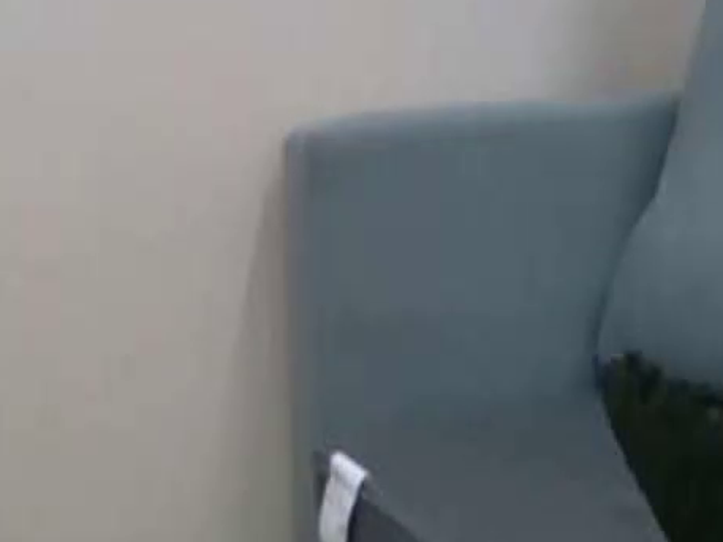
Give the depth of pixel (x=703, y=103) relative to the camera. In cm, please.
105.8 cm.
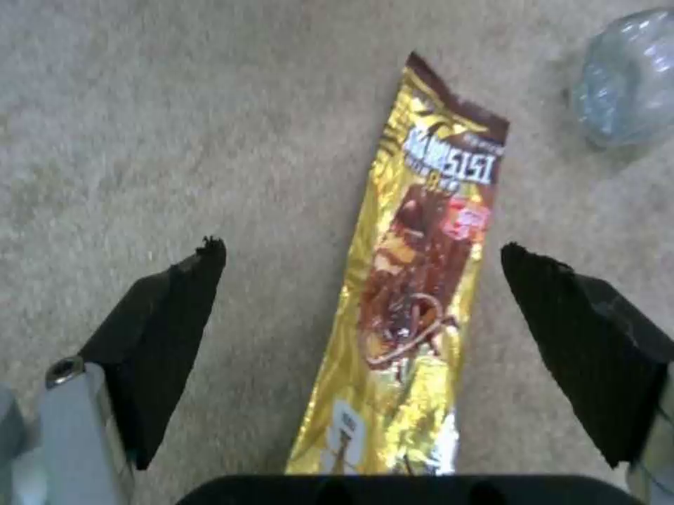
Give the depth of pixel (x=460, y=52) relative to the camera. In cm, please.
23.9 cm.
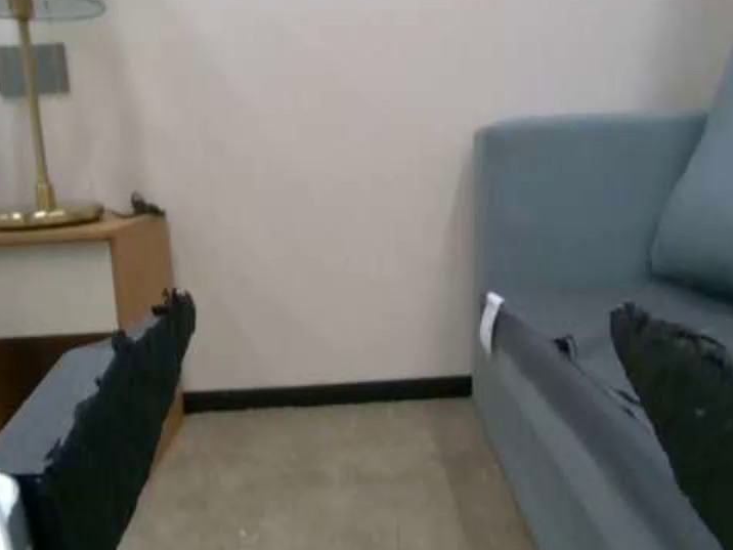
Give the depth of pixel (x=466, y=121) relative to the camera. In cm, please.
134.7 cm.
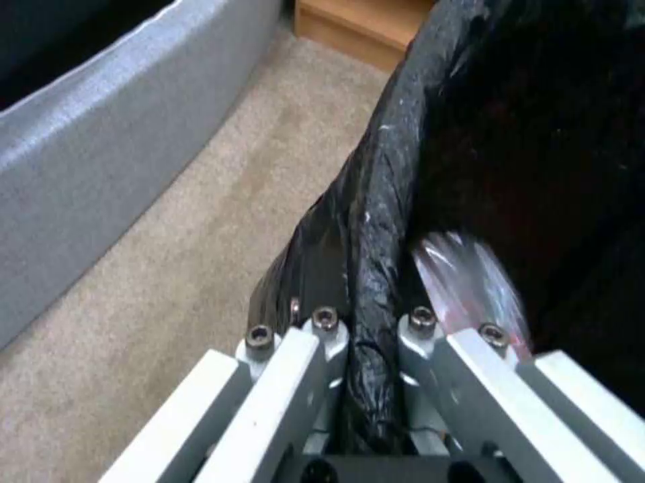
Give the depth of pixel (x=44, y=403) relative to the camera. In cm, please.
38.0 cm.
